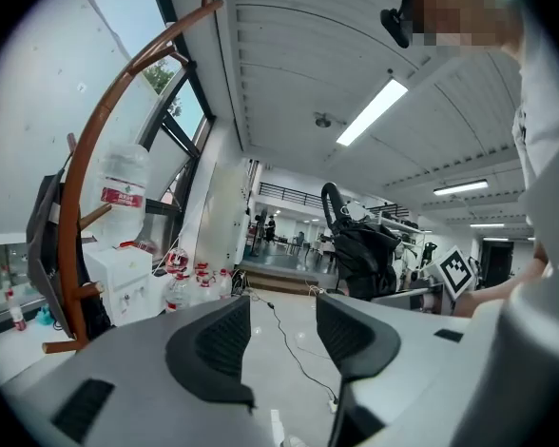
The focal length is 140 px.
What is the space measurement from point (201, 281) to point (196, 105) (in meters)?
2.068

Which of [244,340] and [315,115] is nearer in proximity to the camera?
[244,340]

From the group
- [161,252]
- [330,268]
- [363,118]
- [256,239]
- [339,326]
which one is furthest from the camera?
[256,239]

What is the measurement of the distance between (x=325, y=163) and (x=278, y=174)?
6.984 ft

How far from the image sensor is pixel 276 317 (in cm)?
159.7

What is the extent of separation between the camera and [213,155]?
1.746 meters

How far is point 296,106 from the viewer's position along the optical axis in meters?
1.706

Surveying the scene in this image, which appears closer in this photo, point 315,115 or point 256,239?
point 315,115

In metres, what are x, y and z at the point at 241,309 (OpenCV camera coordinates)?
(-0.025, 0.056, 0.084)

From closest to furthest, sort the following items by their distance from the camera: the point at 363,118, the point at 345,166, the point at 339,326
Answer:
the point at 339,326 < the point at 363,118 < the point at 345,166

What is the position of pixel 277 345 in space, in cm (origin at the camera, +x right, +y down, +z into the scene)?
(-2.9, 115.8, 111.3)

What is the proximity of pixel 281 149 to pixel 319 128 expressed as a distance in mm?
1084

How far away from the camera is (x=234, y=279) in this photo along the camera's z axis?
1866mm

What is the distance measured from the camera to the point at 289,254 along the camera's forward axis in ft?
13.218

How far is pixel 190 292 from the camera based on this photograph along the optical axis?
3.545ft

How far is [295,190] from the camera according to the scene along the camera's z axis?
15.725 ft

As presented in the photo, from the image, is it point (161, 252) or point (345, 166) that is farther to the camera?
point (345, 166)

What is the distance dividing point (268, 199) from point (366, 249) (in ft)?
14.869

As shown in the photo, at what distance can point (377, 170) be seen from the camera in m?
2.561

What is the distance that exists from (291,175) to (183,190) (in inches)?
148.47

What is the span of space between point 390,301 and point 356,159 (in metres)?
2.989

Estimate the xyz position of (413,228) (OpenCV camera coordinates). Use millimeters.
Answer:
(3052, 115, 2557)

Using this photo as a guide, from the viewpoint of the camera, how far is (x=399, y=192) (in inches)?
112.23
